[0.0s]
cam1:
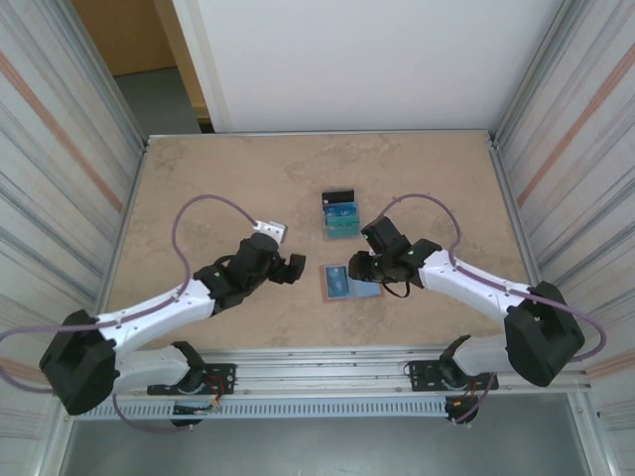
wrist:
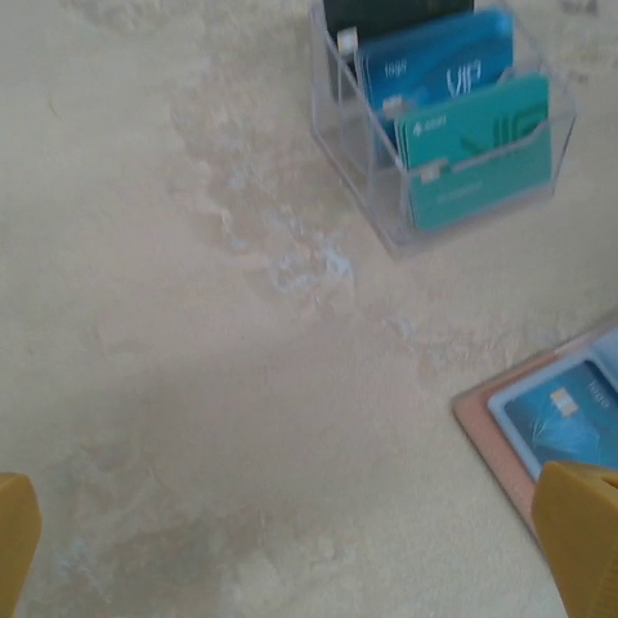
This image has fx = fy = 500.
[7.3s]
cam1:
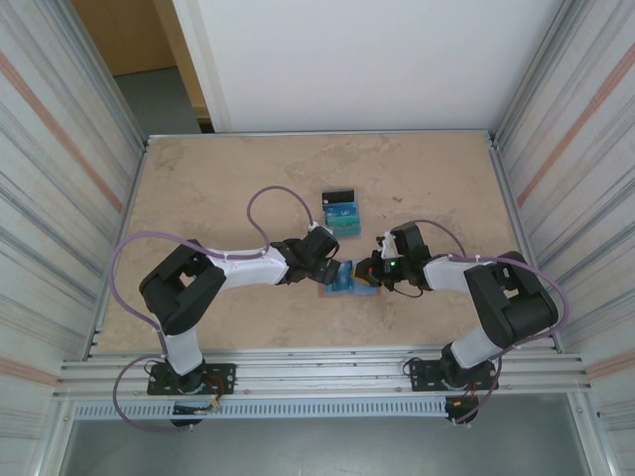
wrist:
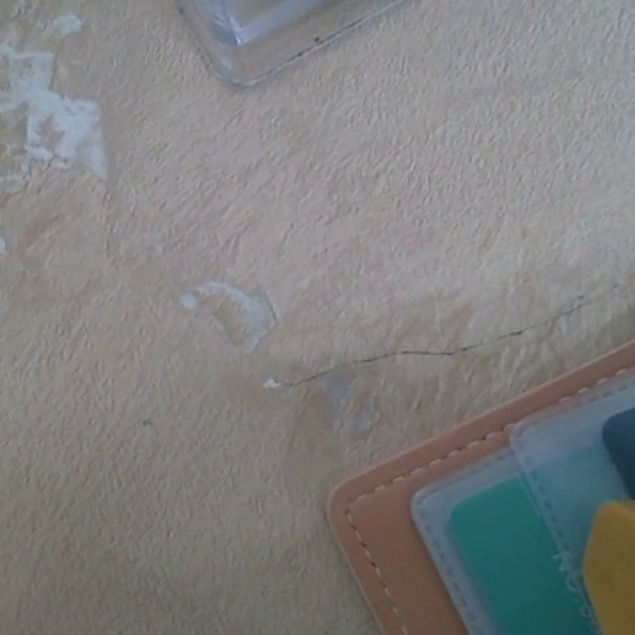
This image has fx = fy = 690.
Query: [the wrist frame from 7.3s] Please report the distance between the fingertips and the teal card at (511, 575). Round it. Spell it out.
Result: Four centimetres
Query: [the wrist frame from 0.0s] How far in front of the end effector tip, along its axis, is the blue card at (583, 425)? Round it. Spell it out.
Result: Ten centimetres
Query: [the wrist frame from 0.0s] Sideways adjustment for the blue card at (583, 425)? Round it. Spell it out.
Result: Thirteen centimetres to the right
